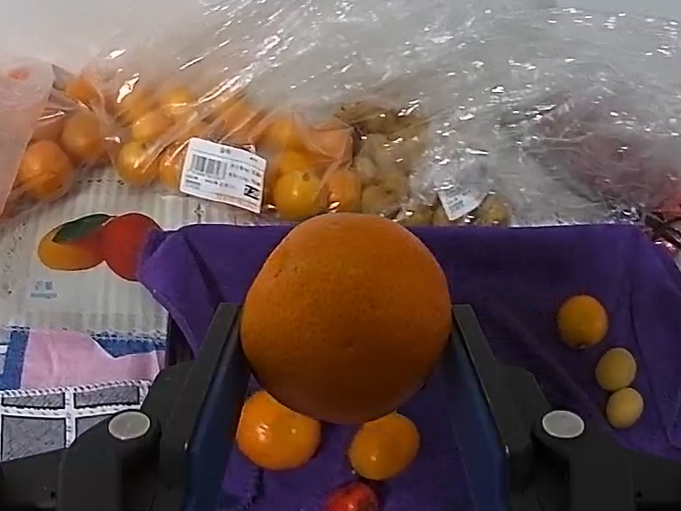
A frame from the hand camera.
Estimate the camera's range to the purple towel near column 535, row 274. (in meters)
0.355 meters
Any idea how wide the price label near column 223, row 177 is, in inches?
1.5 inches
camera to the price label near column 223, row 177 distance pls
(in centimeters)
34.6 centimeters
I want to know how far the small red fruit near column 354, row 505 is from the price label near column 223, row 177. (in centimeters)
20.9 centimeters
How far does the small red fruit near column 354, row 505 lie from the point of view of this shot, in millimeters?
226 millimeters
